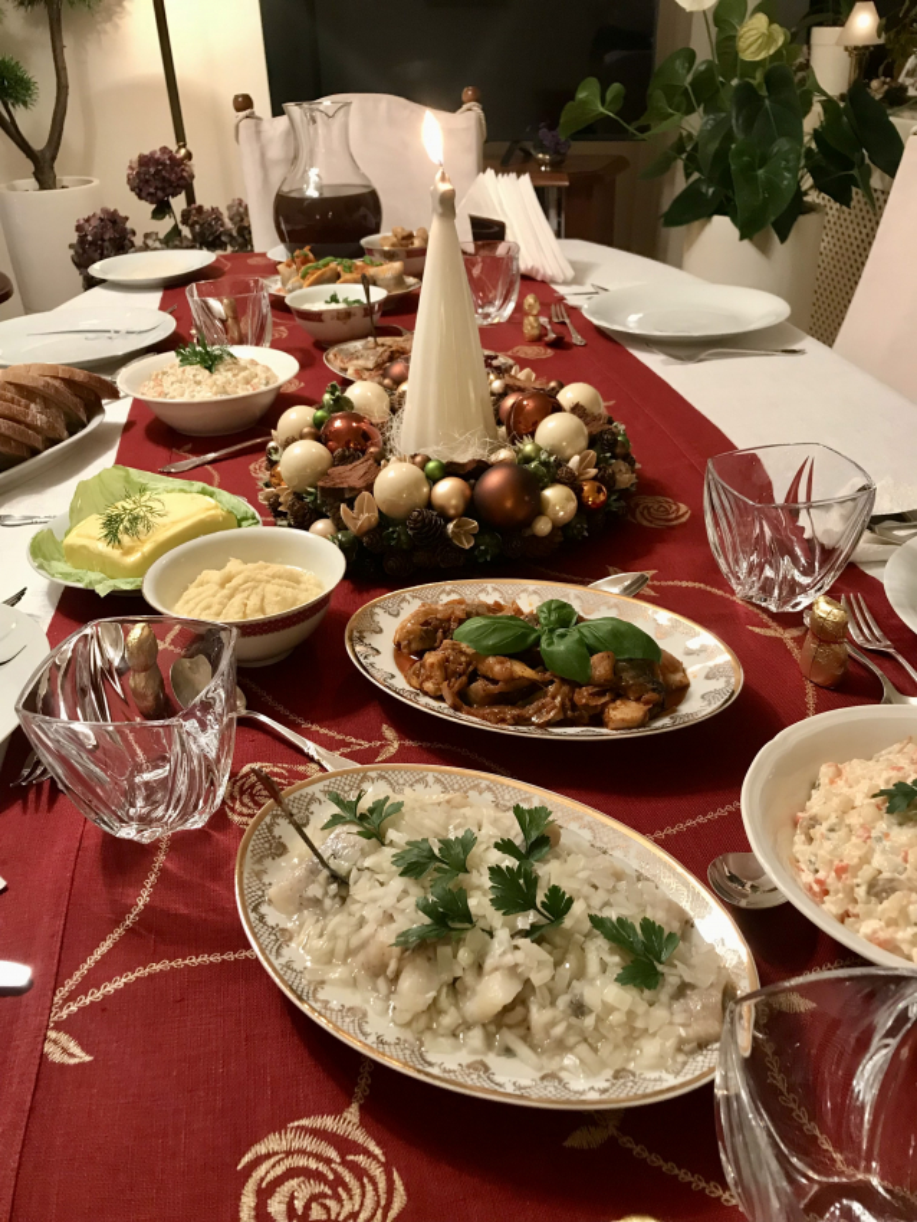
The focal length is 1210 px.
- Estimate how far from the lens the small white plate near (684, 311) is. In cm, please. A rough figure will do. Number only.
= 133
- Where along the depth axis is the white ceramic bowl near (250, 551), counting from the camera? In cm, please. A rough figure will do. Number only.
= 79
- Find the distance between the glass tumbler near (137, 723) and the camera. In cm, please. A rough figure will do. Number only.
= 57
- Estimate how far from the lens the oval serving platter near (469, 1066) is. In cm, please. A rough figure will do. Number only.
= 50
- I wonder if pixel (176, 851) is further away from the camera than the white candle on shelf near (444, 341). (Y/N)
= N.
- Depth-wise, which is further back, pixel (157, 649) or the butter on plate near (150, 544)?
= butter on plate near (150, 544)
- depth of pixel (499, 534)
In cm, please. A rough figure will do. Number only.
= 82
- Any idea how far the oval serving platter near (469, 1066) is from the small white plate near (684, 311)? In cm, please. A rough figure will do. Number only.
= 101
